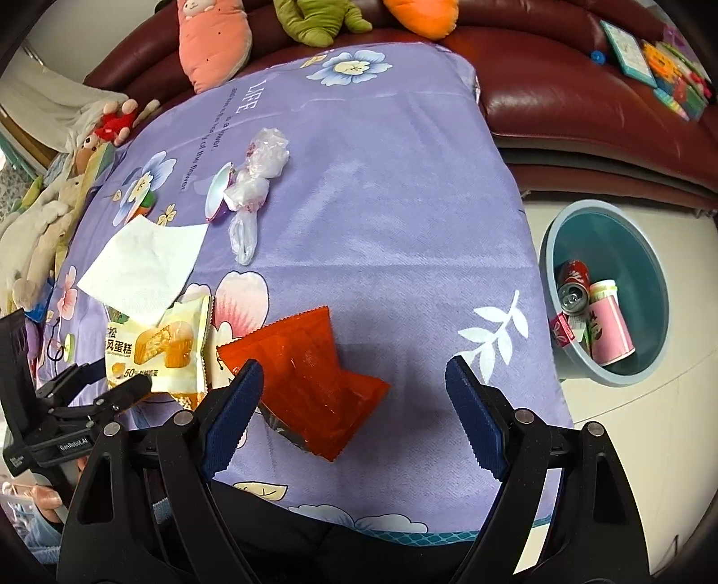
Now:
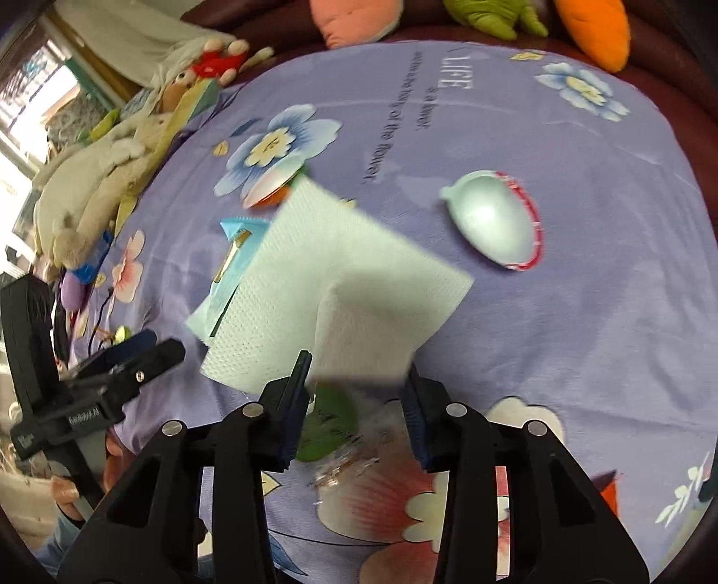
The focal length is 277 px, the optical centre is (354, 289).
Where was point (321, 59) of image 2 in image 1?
[177, 111]
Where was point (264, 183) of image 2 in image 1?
[133, 209]
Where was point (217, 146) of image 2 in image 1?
[115, 195]
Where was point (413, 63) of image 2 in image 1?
[228, 99]
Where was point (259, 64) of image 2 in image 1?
[148, 116]
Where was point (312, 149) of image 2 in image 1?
[160, 181]
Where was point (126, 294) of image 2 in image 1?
[68, 313]
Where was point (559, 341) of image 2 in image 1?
[261, 234]
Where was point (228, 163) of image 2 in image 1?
[120, 204]
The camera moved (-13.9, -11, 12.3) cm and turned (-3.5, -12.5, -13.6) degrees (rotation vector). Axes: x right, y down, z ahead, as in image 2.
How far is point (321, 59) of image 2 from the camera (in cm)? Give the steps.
Same point in image 1: (177, 111)
Lens distortion: too large to triangulate
Depth by eye ≈ 35.3 cm
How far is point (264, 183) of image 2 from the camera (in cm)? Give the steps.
Same point in image 1: (133, 209)
Lens distortion: too large to triangulate
Depth by eye ≈ 23.2 cm
